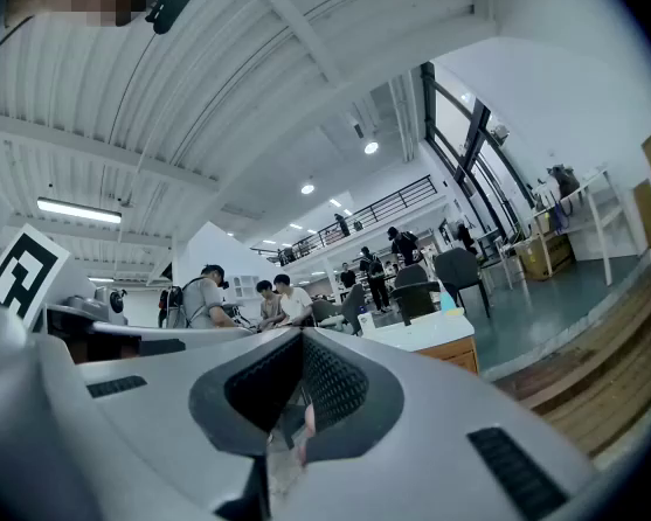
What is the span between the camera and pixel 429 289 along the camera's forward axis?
118.2 cm

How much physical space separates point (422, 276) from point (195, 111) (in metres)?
3.045

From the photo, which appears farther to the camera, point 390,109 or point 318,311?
point 390,109

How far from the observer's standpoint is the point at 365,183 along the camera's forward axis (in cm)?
680.7

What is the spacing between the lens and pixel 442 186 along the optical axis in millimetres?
5161

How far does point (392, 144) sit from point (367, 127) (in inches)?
57.28

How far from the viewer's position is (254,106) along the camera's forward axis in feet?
4.052

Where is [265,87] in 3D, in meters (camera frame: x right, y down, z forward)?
(-0.497, -1.549, 1.093)

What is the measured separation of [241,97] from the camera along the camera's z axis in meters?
1.099

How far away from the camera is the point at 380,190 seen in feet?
21.677

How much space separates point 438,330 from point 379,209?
21.166 feet

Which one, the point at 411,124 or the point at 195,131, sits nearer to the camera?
the point at 195,131

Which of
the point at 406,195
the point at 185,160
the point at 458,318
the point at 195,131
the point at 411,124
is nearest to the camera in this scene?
the point at 458,318

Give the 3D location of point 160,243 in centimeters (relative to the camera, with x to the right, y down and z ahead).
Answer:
(-307.8, -25.7, 249.4)

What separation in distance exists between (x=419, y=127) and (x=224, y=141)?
18.682 ft

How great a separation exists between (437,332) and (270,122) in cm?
216.3

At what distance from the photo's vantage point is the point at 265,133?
150.3 cm

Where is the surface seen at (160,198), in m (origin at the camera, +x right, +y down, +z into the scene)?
(-2.272, -0.832, 1.744)

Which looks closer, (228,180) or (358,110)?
(228,180)

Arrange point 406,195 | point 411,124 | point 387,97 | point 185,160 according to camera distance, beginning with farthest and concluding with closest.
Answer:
point 406,195 > point 411,124 > point 387,97 > point 185,160

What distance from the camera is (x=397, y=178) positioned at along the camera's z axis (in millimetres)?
6277

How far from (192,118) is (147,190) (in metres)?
1.275

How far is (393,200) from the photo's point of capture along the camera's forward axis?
20.775ft
